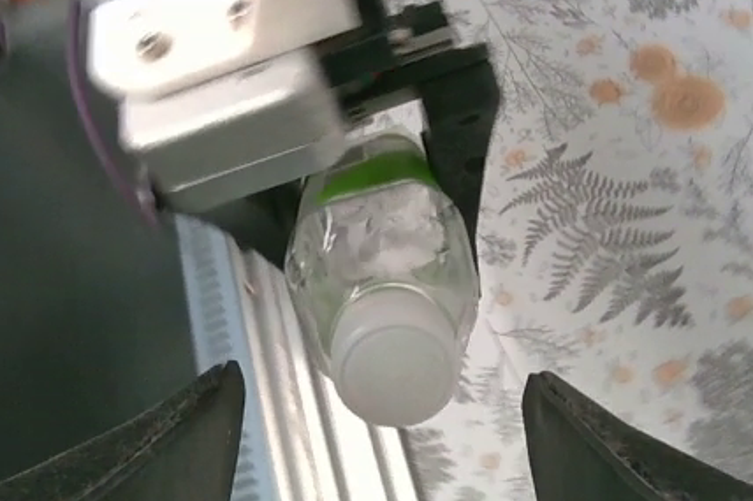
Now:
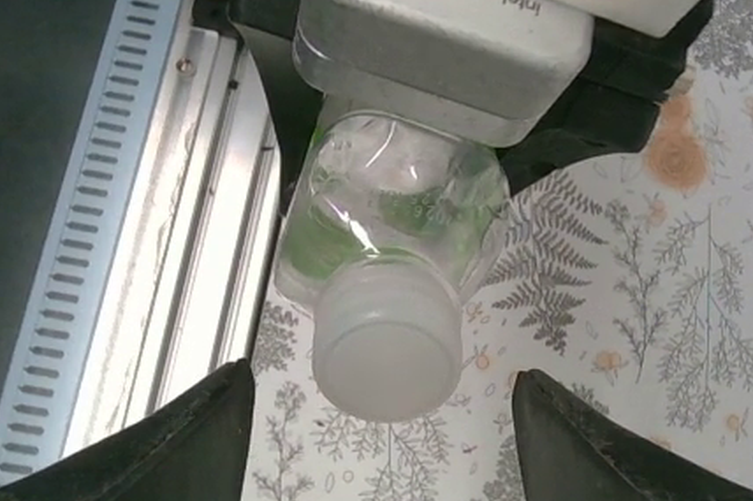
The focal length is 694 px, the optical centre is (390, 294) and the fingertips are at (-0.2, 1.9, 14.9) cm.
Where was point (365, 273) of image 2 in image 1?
[349, 313]
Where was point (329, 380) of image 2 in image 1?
[354, 403]
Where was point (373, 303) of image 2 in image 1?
[354, 326]
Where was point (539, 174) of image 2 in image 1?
[483, 173]
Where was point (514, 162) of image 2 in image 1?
[449, 174]
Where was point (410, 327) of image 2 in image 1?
[388, 329]
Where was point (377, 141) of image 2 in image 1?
[320, 228]
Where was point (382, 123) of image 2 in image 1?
[316, 215]
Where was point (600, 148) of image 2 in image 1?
[481, 120]
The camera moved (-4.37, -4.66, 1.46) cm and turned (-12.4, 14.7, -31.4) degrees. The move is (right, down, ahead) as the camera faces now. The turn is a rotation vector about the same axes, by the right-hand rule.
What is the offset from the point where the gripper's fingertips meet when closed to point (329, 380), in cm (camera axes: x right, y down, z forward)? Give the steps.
Same point in image 1: (354, 403)
Lens distortion: small
Without the rotation = (354, 403) rotated by (12.4, -14.7, 31.4) degrees = (164, 174)
Disparity in y = 174 − 380 = -206 px
Pixels from centre = 174 − 294 = -120 px
Depth = (focal length × move down − pixels from centre × move ahead) ÷ disparity = (694 × (-4.66) − (-120) × 1.46) ÷ (-206) = (-3234.04 − (-175.2)) ÷ (-206) = -3058.84 ÷ (-206) = 14.8 cm
Right of the camera = (x − centre x) × depth ÷ focal length = (329 − 390) × 14.8 ÷ 694 = -1.3 cm
Down from the camera = (y − centre y) × depth ÷ focal length = (380 − 294) × 14.8 ÷ 694 = 1.8 cm
Offset = (right, down, depth) − fingertips = (-1.3, 1.8, 14.8) − (-0.2, 1.9, 14.9) = (-1.1, -0.1, -0.1) cm
Is that point where the fingertips would close? yes
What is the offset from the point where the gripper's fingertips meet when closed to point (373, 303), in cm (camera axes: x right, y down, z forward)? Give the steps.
Same point in image 1: (354, 326)
Lens distortion: small
Without the rotation = (354, 326) rotated by (12.4, -14.7, 31.4) degrees = (205, 104)
Disparity in y = 104 − 303 = -199 px
Pixels from centre = 104 − 294 = -190 px
Depth = (focal length × move down − pixels from centre × move ahead) ÷ disparity = (694 × (-4.66) − (-190) × 1.46) ÷ (-199) = (-3234.04 − (-277.4)) ÷ (-199) = -2956.64 ÷ (-199) = 14.9 cm
Right of the camera = (x − centre x) × depth ÷ focal length = (373 − 390) × 14.9 ÷ 694 = -0.4 cm
Down from the camera = (y − centre y) × depth ÷ focal length = (303 − 294) × 14.9 ÷ 694 = 0.2 cm
Offset = (right, down, depth) − fingertips = (-0.4, 0.2, 14.9) − (-0.2, 1.9, 14.9) = (-0.2, -1.7, 0.0) cm
Is that point where the fingertips would close? maybe
